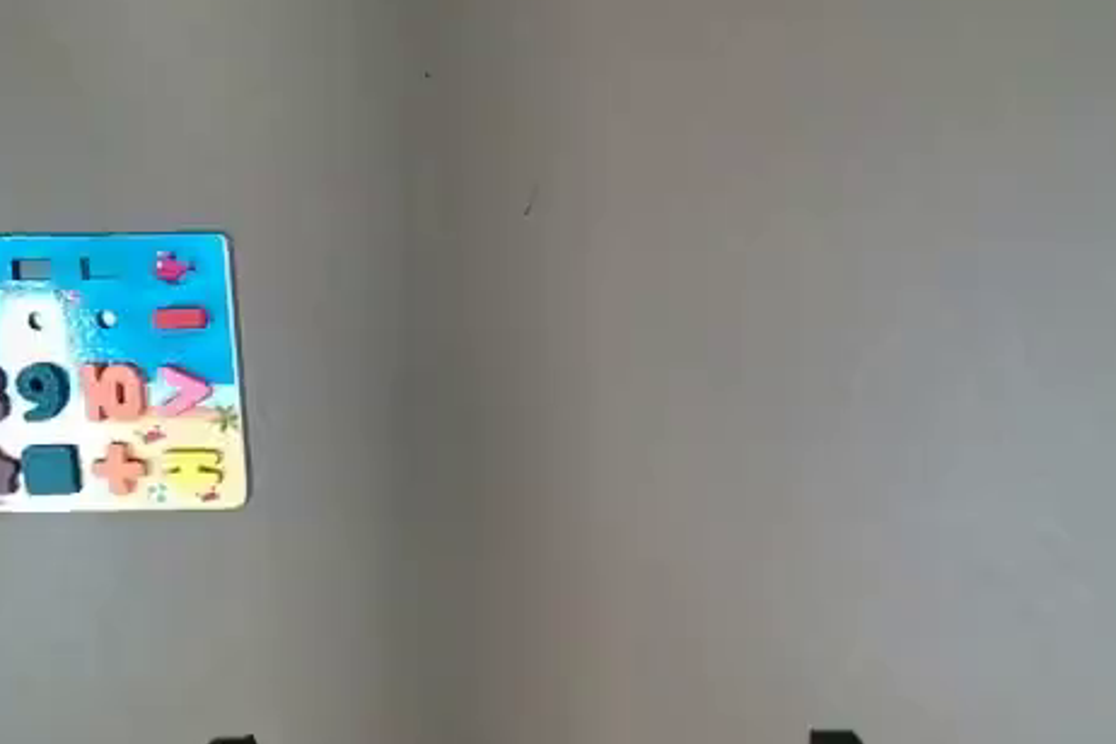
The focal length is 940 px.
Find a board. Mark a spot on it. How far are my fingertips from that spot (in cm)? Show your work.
Where the fingertips would meet: pixel (543, 737), depth ≈ 15.6 cm
Board: pixel (3, 375), depth ≈ 60.2 cm
Forward = object depth - fingertip depth = 60.2 - 15.6 = 44.6 cm
Right of the fingertips ≈ -37.5 cm
Down from the fingertips ≈ -7.7 cm
Total distance = √(forward² + right² + down²) = √(44.6² + (-37.5)² + (-7.7)²) = 58.8 cm
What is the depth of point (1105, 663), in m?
0.634
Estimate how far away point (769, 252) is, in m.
0.590
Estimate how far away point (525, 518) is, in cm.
62.0
